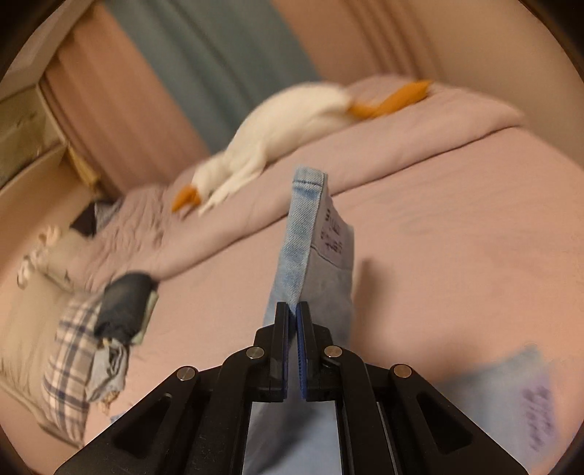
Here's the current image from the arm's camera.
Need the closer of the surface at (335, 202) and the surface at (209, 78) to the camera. the surface at (335, 202)
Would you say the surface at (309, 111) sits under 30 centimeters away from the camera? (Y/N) N
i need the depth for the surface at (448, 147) 40.3 centimeters
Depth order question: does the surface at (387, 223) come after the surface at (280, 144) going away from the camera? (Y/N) N
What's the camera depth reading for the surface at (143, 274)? 59.5 centimeters
